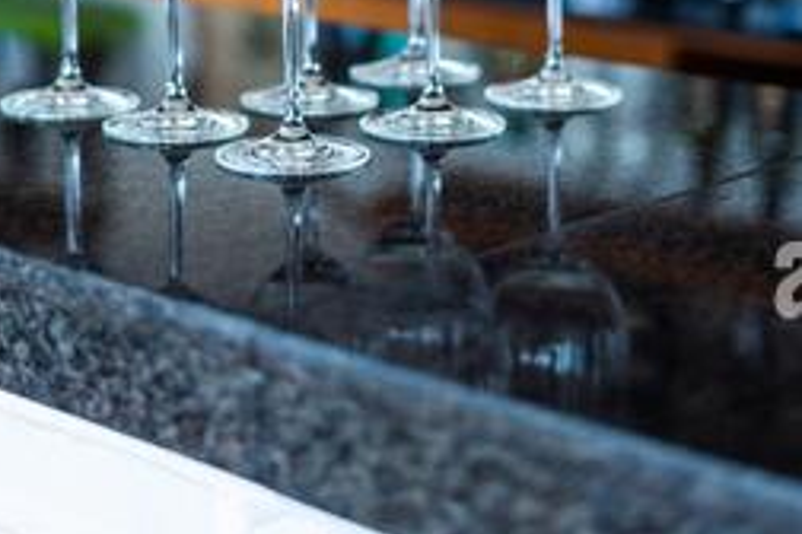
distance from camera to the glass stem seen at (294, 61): 1.8 m
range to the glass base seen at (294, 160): 1.8 m
